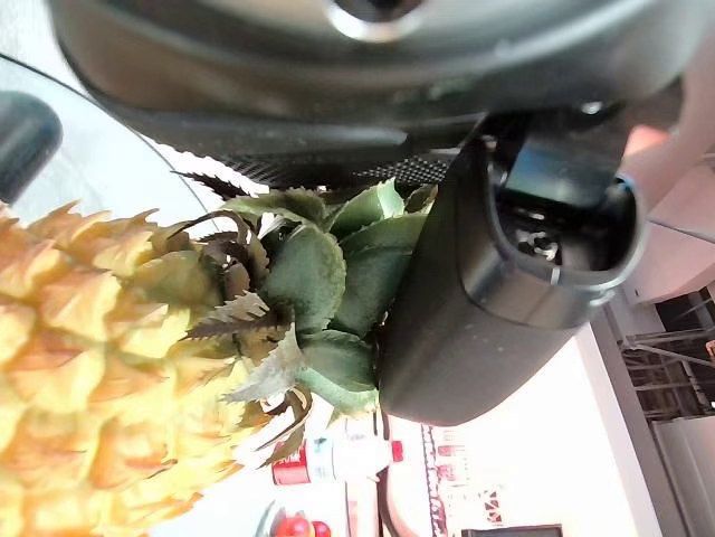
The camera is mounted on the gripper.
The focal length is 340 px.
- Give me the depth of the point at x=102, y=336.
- 7.5 centimetres
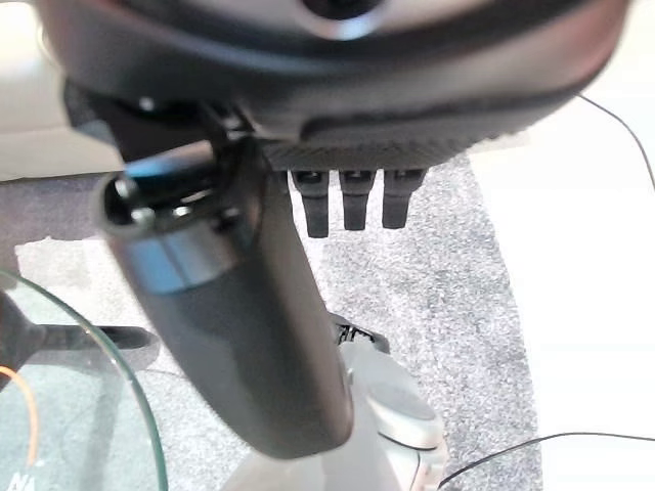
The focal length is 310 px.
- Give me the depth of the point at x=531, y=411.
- 51.1 centimetres
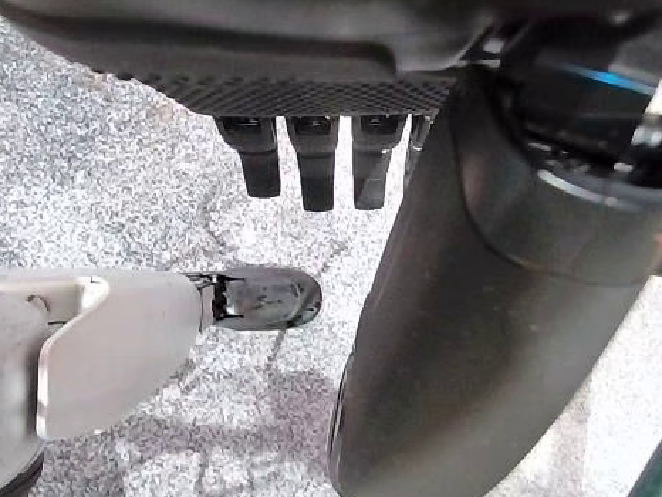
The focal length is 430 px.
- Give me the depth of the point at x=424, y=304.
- 6.0 centimetres
